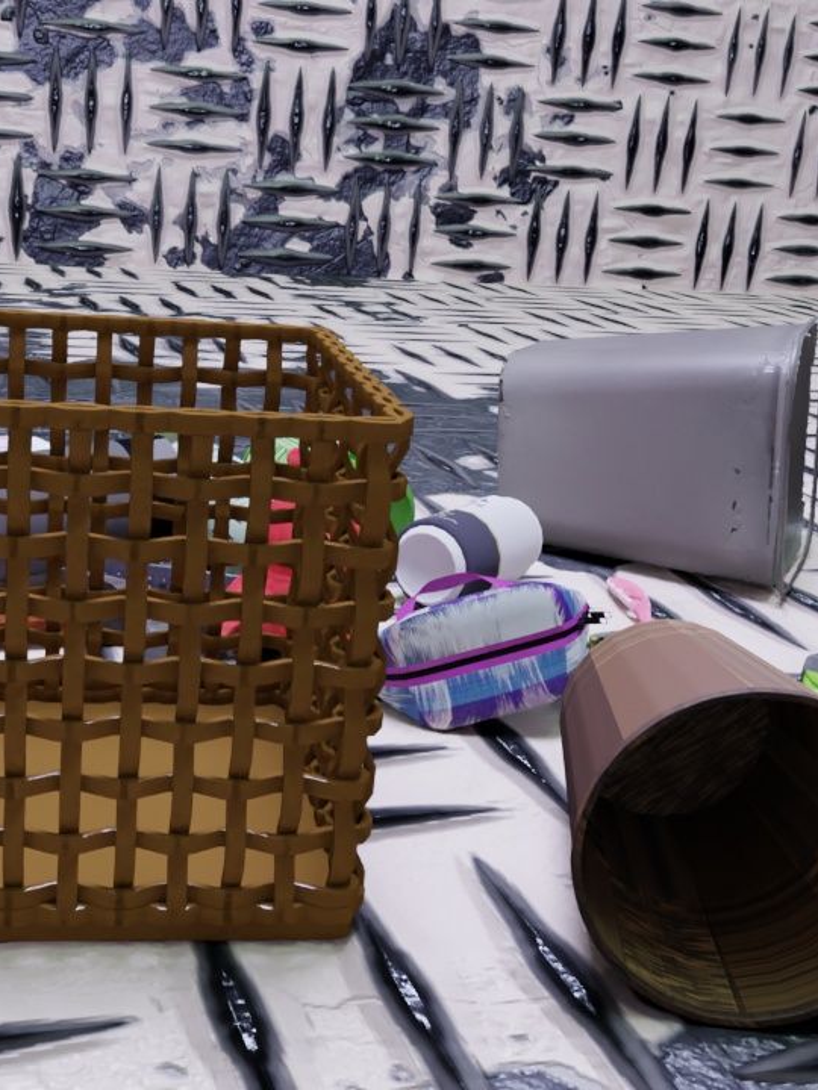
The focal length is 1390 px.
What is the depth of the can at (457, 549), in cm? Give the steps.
Endpoints: (395, 570), (542, 526)
Real size ≈ 10.7 cm
Size in the image = √((542 - 395)² + (570 - 526)²) = 153 px
Distance from the camera = focal length · real size / size in the image = 1390 · 10.7 / 153 = 97.2 cm
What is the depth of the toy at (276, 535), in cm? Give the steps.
Endpoints: (290, 448), (269, 636)
Real size ≈ 11.5 cm
Size in the image = √((290 - 269)² + (636 - 448)²) = 189 px
Distance from the camera = focal length · real size / size in the image = 1390 · 11.5 / 189 = 84.6 cm
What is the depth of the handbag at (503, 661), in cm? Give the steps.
Endpoints: (379, 639), (590, 639)
Real size ≈ 12.6 cm
Size in the image = 590 - 379 = 211 px
Distance from the camera = focal length · real size / size in the image = 1390 · 12.6 / 211 = 83.0 cm
